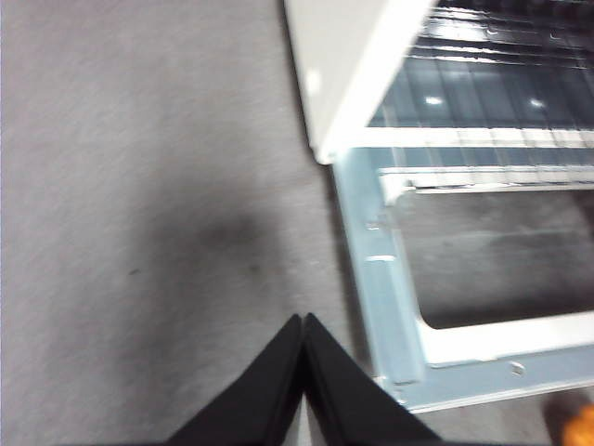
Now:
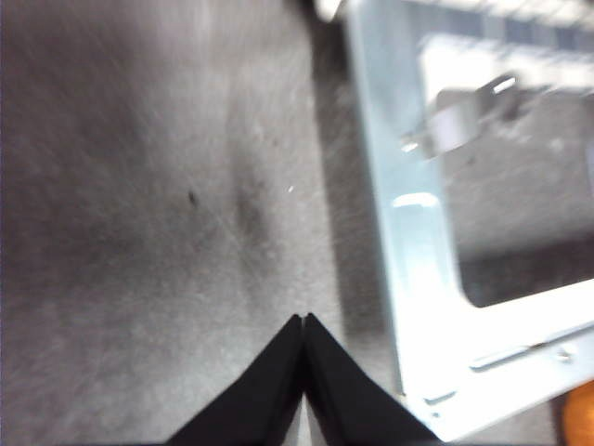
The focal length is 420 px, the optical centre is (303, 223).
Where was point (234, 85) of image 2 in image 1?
[278, 207]
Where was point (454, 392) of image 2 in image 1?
[416, 380]
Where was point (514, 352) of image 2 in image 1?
[467, 361]
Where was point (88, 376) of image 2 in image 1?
[192, 371]
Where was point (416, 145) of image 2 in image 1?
[378, 227]
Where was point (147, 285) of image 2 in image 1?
[226, 320]
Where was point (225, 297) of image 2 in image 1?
[272, 330]
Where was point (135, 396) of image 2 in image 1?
[217, 386]
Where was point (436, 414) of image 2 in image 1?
[401, 390]
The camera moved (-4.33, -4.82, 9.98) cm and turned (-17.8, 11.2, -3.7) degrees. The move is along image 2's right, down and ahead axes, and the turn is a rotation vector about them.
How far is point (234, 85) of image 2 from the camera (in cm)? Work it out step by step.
Same point in image 1: (278, 207)
Lens distortion: small
Corrected for the turn = (278, 207) rotated by (17.8, -11.2, 3.7) degrees = (194, 62)
Disparity in x = 194 - 234 = -40 px
Pixels from centre = 194 - 303 = -109 px
Depth = (focal length * move right - pixels from centre * move ahead) / disparity = (420 * (-4.33) - (-109) * 9.98) / (-40) = (-1818.6 - (-1087.82)) / (-40) = -730.78 / (-40) = 18.3 cm
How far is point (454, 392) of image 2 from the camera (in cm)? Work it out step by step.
Same point in image 1: (416, 380)
Lens distortion: small
Corrected for the turn = (416, 380) rotated by (17.8, -11.2, 3.7) degrees = (321, 244)
Disparity in y = 244 - 392 = -148 px
Pixels from centre = 244 - 223 = 21 px
Depth = (focal length * move down - pixels from centre * move ahead) / disparity = (420 * (-4.82) - 21 * 9.98) / (-148) = (-2024.4 - 209.58) / (-148) = -2233.98 / (-148) = 15.1 cm
